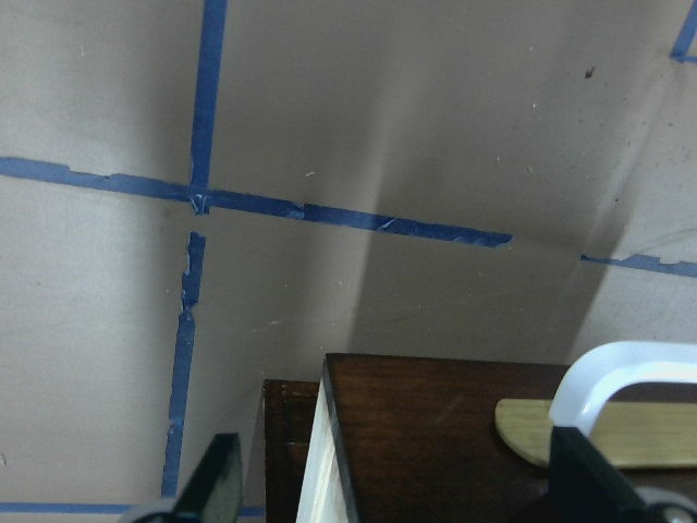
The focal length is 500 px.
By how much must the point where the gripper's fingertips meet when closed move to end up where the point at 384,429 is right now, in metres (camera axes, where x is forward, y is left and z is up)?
(0.033, 0.000, -0.006)

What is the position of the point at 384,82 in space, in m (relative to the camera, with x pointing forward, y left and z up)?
(0.257, -0.017, 0.092)

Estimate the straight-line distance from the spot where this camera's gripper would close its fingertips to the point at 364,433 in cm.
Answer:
3.2

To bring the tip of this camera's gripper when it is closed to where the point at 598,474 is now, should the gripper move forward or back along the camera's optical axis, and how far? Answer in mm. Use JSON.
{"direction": "back", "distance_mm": 42}

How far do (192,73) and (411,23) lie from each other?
109 mm

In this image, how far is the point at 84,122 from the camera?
9.55 inches

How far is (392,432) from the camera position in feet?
0.633

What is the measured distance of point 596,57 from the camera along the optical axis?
0.885ft

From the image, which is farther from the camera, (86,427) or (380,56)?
(86,427)

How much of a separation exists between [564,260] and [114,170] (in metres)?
0.268

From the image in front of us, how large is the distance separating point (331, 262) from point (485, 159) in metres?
0.105

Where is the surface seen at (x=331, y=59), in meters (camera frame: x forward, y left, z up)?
(0.249, 0.010, 0.101)

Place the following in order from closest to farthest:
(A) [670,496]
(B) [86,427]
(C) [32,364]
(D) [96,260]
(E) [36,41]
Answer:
(A) [670,496]
(E) [36,41]
(D) [96,260]
(C) [32,364]
(B) [86,427]

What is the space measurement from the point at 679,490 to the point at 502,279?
0.159m

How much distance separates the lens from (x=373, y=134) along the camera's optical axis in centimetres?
26.8

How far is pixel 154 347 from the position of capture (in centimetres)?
30.1

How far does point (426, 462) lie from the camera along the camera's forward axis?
0.596ft

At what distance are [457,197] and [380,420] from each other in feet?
0.477

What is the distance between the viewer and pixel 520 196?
297 millimetres

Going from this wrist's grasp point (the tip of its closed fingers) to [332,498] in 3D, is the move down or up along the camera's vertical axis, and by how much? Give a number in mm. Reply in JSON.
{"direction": "down", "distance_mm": 29}

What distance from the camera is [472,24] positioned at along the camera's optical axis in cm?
25.3

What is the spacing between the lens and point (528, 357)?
1.155ft

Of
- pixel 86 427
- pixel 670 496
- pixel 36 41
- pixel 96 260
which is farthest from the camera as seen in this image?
pixel 86 427

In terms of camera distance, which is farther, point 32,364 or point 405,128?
point 32,364

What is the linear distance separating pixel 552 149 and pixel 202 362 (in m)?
0.243

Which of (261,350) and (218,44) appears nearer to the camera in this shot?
(218,44)

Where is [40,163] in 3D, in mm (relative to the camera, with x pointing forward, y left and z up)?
(247, 152, 49)
